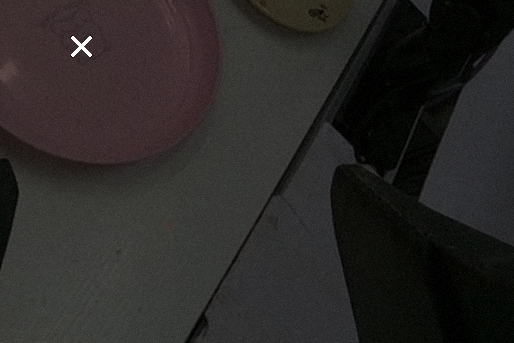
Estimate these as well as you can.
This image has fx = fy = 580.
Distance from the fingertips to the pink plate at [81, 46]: 0.271 m.
